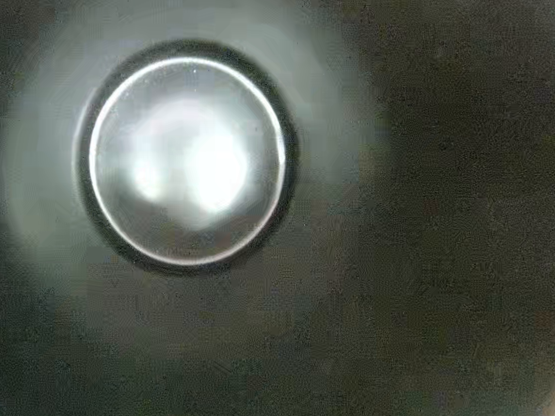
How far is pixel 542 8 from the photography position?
6.3cm

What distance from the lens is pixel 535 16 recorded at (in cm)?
6.4

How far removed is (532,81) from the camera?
67 mm

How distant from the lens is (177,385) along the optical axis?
0.253ft
